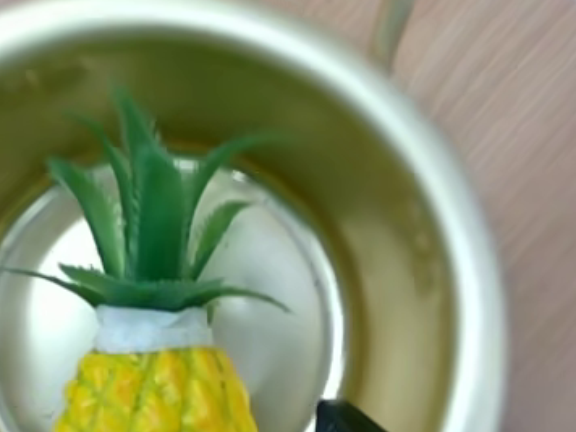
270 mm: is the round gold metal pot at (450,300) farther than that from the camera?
no

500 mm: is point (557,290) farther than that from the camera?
no

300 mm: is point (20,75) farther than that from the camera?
no

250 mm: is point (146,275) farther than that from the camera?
no

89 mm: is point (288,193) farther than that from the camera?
yes

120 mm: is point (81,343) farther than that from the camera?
yes

